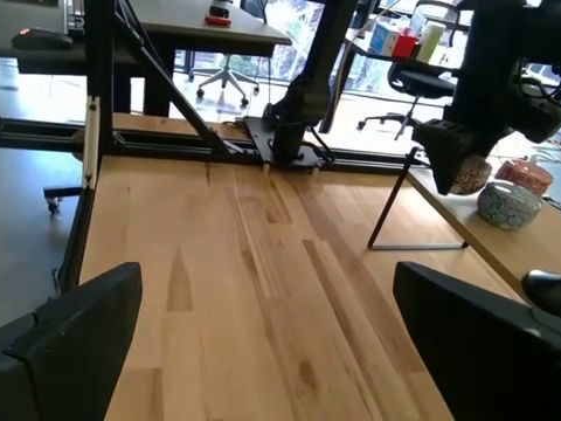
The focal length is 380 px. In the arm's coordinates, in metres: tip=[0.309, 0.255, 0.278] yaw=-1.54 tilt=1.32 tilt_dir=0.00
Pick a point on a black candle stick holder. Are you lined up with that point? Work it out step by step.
Black candle stick holder: at (558, 292)
Where the gripper would land if it went straight down: below the image
Offset right in the image: about 0.306 m
Offset up in the image: about 0.161 m
Image right, in the arm's axes = (cos(yaw), sin(yaw)) = (cos(-1.54), sin(-1.54)) = (0.031, -1.000)
Image up, in the arm's axes = (-sin(yaw), cos(yaw)) = (1.000, 0.031)
Move = offset right * image right + offset up * image up = 0.306 * (0.031, -1.000) + 0.161 * (1.000, 0.031) = (0.170, -0.301) m
New position = tip + move = (0.309, 0.255) + (0.170, -0.301) = (0.479, -0.046) m
Length of the move = sqrt(0.170^2 + (-0.301)^2) = 0.346 m
Lined up (within 0.02 m)? 0.346 >= 0.02, so no
